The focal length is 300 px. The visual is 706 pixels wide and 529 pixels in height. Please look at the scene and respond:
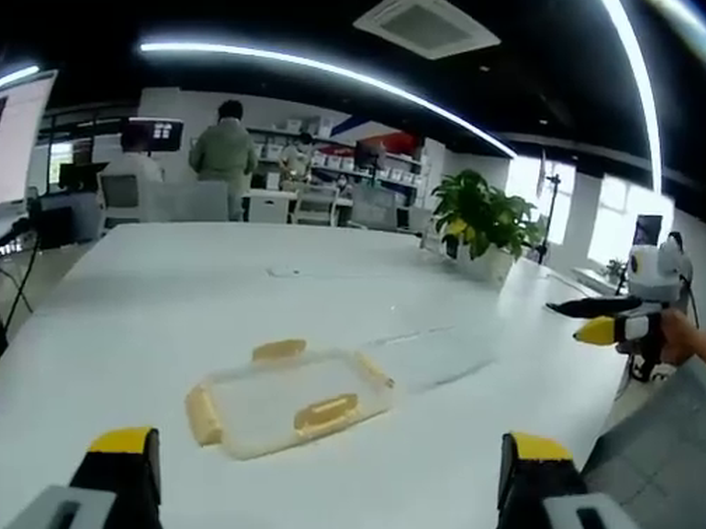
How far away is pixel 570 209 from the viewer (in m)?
4.590

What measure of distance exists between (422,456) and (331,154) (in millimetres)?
6607

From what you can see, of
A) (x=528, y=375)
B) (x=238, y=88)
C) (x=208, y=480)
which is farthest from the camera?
(x=238, y=88)

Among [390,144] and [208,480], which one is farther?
[390,144]

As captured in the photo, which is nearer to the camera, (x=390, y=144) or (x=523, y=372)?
(x=523, y=372)

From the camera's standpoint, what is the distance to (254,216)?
9.999 ft

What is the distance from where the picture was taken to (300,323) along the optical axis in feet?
1.334

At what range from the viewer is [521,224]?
30.97 inches

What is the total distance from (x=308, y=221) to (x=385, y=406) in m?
3.273

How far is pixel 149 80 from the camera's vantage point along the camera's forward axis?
12.935 feet

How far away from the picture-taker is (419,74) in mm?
3855

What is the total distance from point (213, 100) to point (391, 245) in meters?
5.796

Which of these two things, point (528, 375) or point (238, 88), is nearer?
point (528, 375)

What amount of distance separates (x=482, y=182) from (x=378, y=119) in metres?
6.296

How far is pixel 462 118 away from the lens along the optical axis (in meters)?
5.098

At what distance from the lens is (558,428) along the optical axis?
0.816 ft

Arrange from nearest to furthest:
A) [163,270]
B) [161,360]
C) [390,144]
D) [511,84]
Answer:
[161,360] → [163,270] → [511,84] → [390,144]

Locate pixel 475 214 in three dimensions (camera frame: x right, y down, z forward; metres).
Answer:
(0.361, -0.153, 0.813)

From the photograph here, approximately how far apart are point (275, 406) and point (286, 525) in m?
0.121

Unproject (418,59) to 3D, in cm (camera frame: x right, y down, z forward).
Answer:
(96.8, -294.5, 339.2)

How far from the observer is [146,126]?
2423 millimetres

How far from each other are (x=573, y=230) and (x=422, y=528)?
6.200m

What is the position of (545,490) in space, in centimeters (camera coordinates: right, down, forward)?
(5.9, 6.2, 5.3)
